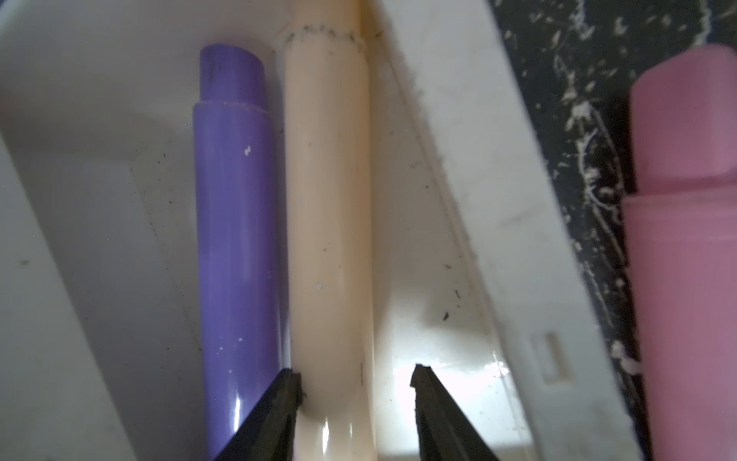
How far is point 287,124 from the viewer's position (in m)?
0.09

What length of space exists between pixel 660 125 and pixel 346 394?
0.410ft

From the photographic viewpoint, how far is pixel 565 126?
10.0cm

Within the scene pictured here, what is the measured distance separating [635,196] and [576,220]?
0.02 m

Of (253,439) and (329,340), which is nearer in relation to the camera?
(253,439)

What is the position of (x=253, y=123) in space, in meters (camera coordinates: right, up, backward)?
(-0.042, 0.042, -0.104)

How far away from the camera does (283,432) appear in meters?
0.07

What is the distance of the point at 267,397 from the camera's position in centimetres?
7.5

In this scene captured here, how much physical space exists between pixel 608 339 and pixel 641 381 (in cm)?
1.8

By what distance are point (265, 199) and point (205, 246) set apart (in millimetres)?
28

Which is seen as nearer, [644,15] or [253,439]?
[253,439]

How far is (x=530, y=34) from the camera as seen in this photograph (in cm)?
9.9

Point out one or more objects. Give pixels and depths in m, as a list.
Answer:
- cream microphone (328, 198): 0.084 m
- purple microphone (235, 198): 0.101 m

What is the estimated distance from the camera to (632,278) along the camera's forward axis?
9.0 cm

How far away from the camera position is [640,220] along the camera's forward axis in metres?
0.08

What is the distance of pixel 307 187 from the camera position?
3.32 inches

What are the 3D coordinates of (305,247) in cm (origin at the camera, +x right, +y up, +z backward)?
(-1.7, -0.4, -8.5)
